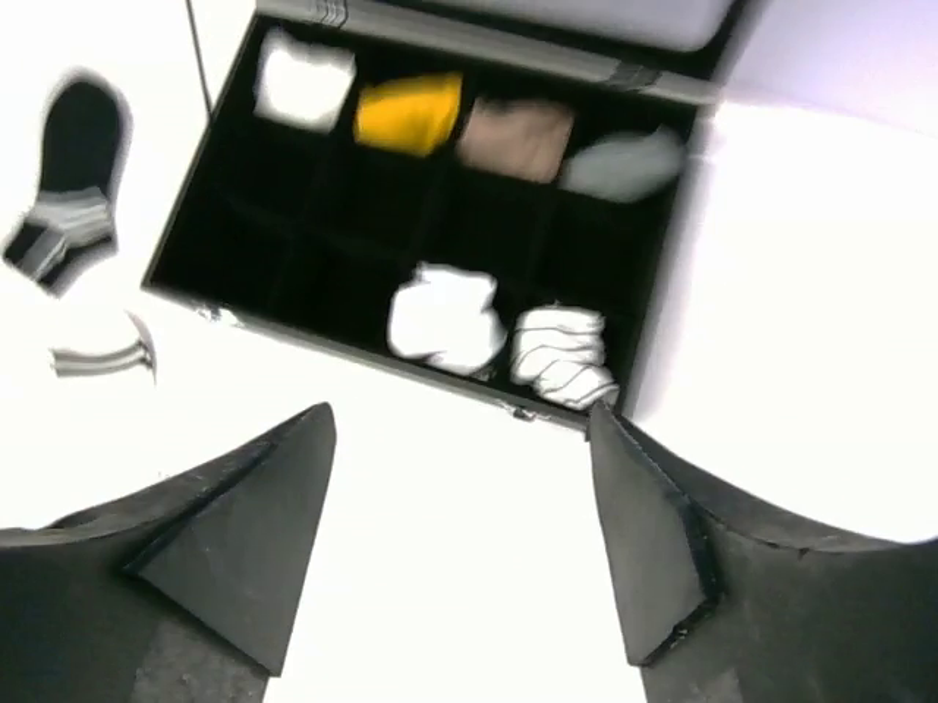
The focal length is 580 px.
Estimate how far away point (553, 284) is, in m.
0.452
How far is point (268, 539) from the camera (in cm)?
10.6
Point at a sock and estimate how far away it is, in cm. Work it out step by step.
Position in the image: (405, 116)
Edges: (356, 114), (456, 114)
Apparent size = 456 − 356 = 100 px
True size ≈ 8.0 cm
Distance = focal length × true size / apparent size = 580 × 8.0 / 100 = 46.4 cm
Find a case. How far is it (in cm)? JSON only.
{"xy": [298, 230], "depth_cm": 44.1}
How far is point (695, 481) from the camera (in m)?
0.094
